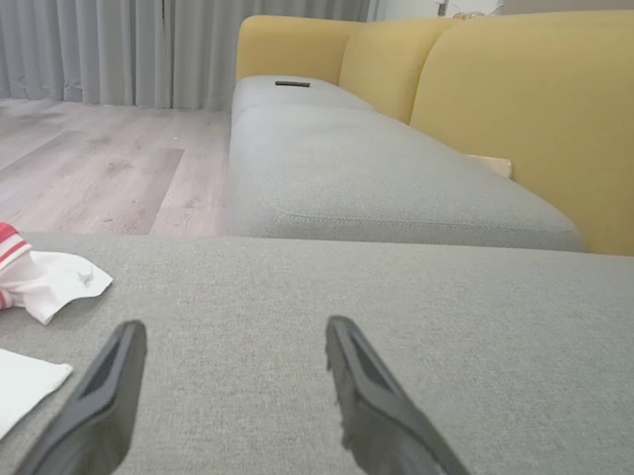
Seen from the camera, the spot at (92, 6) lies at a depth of 3358 mm.
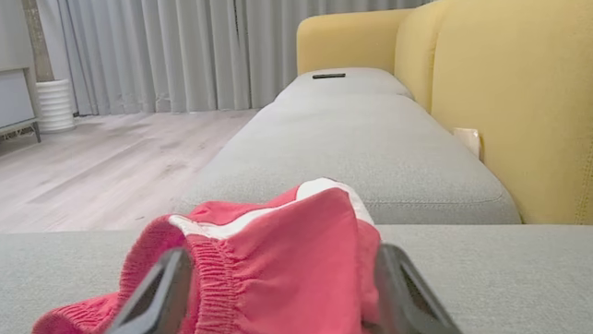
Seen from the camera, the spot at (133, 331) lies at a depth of 79 mm.
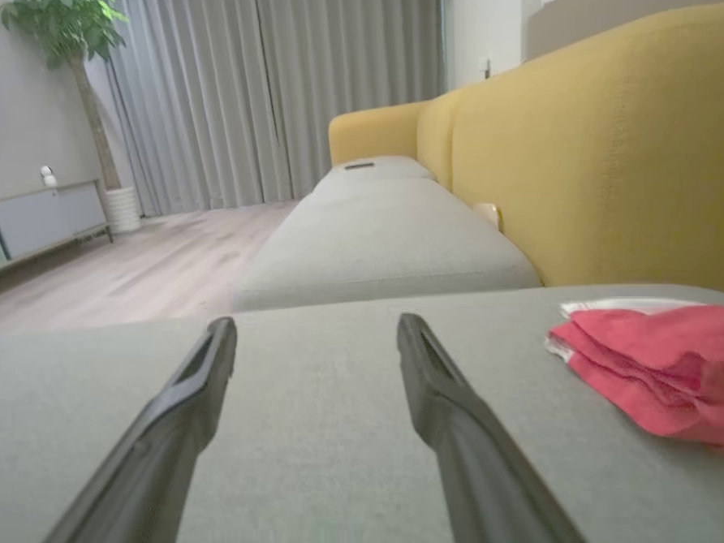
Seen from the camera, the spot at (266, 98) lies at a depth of 3682 mm.
